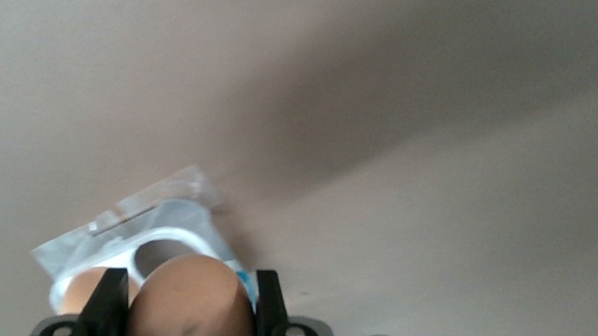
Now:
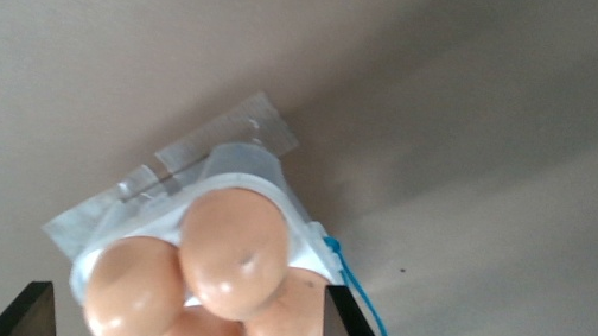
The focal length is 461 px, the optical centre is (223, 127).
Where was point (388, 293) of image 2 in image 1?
[294, 309]
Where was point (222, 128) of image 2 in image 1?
[167, 187]
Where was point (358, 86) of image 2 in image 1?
[266, 162]
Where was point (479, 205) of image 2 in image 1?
[357, 248]
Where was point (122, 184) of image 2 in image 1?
[93, 223]
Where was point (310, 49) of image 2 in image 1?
[230, 136]
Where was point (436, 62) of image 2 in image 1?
[320, 149]
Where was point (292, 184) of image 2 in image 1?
[219, 228]
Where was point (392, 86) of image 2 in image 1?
[290, 163]
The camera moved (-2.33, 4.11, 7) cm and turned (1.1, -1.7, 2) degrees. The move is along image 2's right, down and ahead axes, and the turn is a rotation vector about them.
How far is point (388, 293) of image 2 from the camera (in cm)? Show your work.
Match in image 1: (294, 309)
Lens distortion: small
With the camera's turn undone = (294, 309) rotated by (-1.1, 1.7, -2) degrees = (315, 317)
Shift in x = 315 - 388 = -73 px
Pixels from centre = 315 - 223 = 92 px
Depth = (focal length * move right - pixels from centre * move ahead) / shift = (461 * (-2.33) - 92 * 7) / (-73) = (-1074.13 - 644) / (-73) = -1718.13 / (-73) = 23.5 cm
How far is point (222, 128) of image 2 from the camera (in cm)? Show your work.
Match in image 1: (167, 187)
Lens distortion: small
With the camera's turn undone = (167, 187) rotated by (-1.1, 1.7, -2) degrees = (183, 198)
Shift in y = 198 - 128 = 70 px
Pixels from centre = 198 - 127 = 71 px
Depth = (focal length * move down - pixels from centre * move ahead) / shift = (461 * 4.11 - 71 * 7) / 70 = (1894.71 - 497) / 70 = 1397.71 / 70 = 20.0 cm
